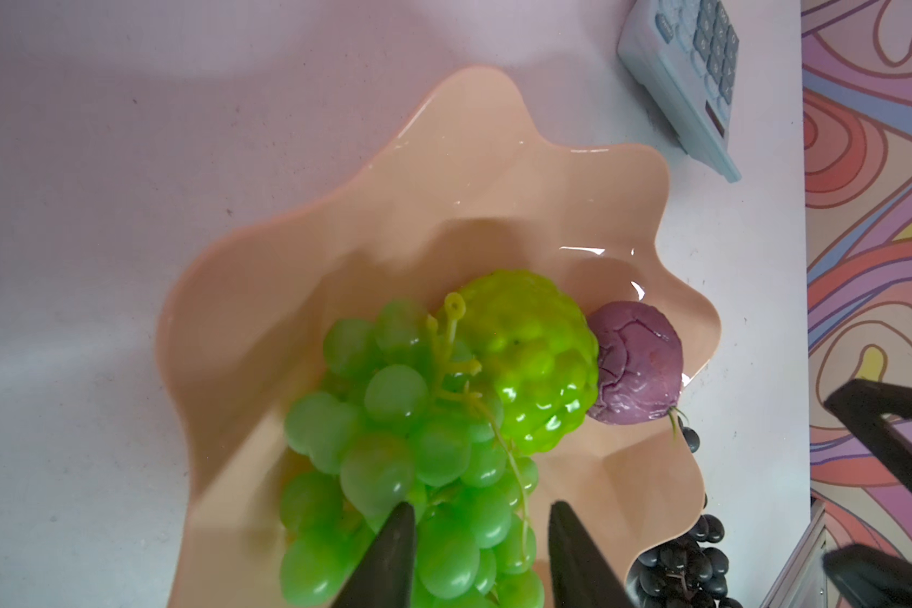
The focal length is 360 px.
If a hook dragged the cut-off mauve ball horizontally until it reached the nearer side edge of the picture, would it move left or right?
(1) right
(2) left
(1)
Pulling the cut-off mauve ball toward the side edge of the photo it's closest to: left or right?
(1) left
(2) right
(2)
